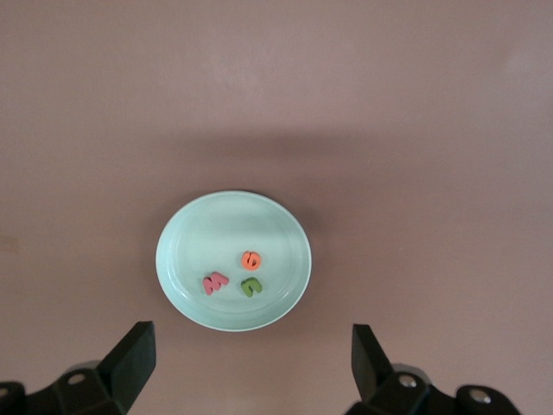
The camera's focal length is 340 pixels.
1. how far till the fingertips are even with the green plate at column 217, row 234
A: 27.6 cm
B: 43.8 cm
A
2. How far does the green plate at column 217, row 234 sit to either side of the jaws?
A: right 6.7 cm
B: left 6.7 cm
B
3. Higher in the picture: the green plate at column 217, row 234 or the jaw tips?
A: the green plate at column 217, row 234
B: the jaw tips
A
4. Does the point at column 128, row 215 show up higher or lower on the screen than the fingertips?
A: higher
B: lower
A
